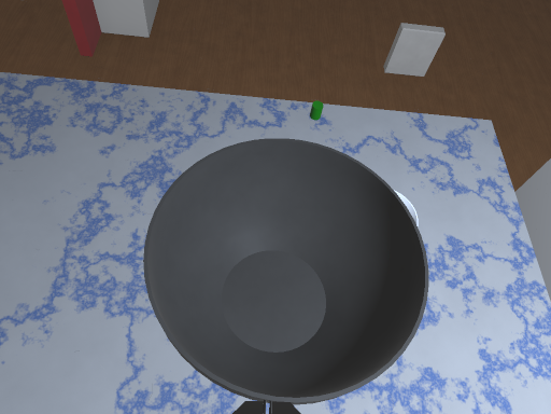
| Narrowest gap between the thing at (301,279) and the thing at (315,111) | 17.8 centimeters |
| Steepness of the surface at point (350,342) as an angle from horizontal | 54° |
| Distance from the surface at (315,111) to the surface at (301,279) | 25.9 centimeters |
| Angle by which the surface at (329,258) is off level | 47° |
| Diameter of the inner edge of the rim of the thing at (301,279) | 24.3 centimeters |
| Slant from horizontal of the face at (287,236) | 44° |
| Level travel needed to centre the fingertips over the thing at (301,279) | 15.3 centimeters |
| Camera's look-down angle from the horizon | 58° |
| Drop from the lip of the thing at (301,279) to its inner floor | 13.0 centimeters |
